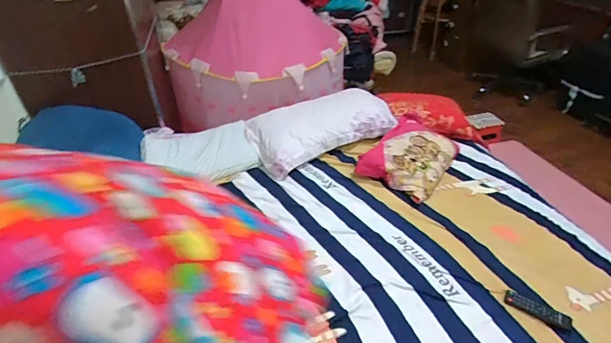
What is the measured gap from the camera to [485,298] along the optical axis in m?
1.03

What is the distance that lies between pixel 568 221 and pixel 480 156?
1.365 feet

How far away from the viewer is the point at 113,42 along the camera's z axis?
1377mm

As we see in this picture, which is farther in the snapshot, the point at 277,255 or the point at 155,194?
the point at 277,255

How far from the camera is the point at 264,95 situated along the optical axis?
1682 mm

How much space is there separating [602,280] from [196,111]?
1814 millimetres

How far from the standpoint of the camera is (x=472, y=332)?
967mm

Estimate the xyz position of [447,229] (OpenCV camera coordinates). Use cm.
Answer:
(49.8, 20.4, 124.7)

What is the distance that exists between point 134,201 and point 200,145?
117.9 centimetres

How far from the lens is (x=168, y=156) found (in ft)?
4.71

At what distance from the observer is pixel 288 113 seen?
1545 mm

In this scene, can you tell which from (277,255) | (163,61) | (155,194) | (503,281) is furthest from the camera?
(163,61)

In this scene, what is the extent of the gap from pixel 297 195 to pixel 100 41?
3.139 feet

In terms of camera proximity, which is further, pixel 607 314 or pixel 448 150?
pixel 448 150

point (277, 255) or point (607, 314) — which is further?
point (607, 314)

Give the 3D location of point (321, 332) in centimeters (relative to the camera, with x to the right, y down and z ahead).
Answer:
(4.2, 43.9, 97.1)

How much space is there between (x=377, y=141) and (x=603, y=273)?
92.5 cm

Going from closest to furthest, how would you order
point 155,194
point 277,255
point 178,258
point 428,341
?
1. point 178,258
2. point 155,194
3. point 277,255
4. point 428,341

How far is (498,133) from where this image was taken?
2.08m

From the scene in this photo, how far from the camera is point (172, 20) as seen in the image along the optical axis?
2.13 metres

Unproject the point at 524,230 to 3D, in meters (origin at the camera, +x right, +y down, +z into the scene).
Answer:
(0.757, 0.206, 1.234)

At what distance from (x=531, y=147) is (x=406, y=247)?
50.93 inches

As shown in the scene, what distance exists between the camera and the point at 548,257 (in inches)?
44.93
